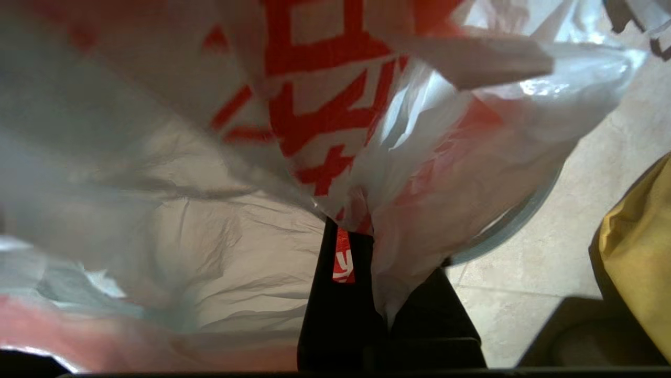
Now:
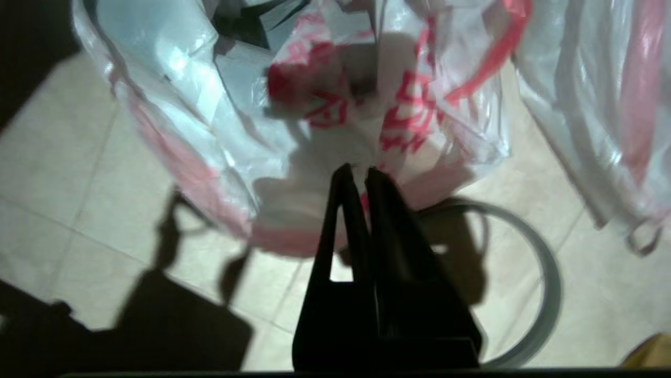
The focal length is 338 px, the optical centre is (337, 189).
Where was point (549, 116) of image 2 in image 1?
out of view
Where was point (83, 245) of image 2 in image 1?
out of view
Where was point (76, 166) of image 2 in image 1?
out of view
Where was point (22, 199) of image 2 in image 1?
out of view
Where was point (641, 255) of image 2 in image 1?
[666, 59]
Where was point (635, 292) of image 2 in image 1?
[651, 110]
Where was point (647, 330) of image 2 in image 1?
[657, 153]
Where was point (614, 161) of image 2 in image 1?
out of view
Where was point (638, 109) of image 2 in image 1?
out of view
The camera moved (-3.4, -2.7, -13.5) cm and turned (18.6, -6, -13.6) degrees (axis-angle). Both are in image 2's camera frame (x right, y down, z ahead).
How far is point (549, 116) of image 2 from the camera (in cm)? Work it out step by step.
In image 1: out of view, so can't triangulate
Depth by eye ≈ 40.5 cm
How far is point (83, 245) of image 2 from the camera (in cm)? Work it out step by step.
In image 1: out of view, so can't triangulate
Depth by eye ≈ 44.6 cm
